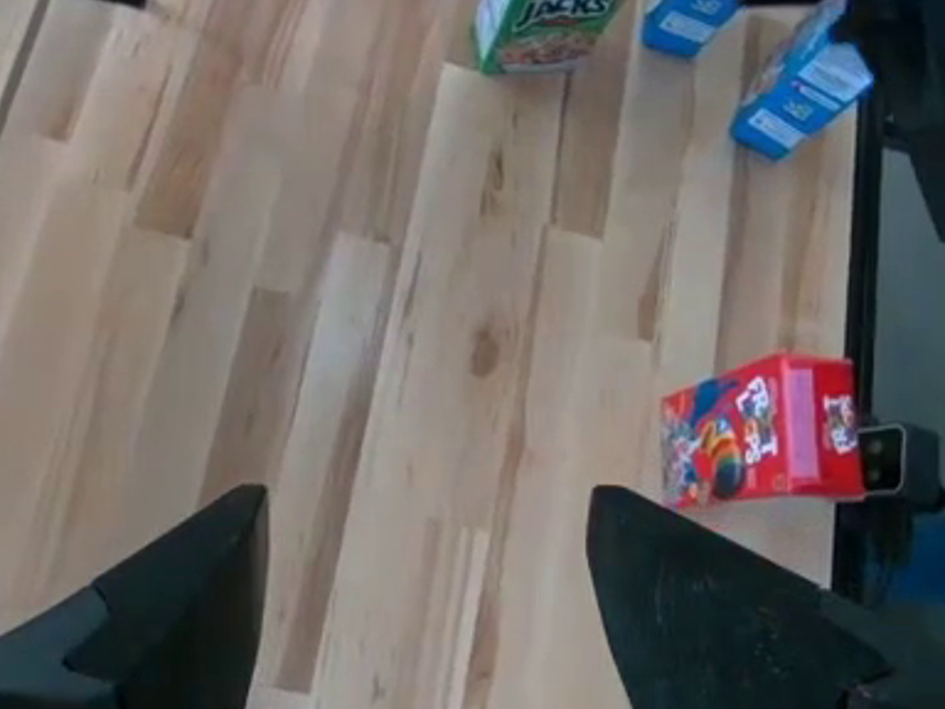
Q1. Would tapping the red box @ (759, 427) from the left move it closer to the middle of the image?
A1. no

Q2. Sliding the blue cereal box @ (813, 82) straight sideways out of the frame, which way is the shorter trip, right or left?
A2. right

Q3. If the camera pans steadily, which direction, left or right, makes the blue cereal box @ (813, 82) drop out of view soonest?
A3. left

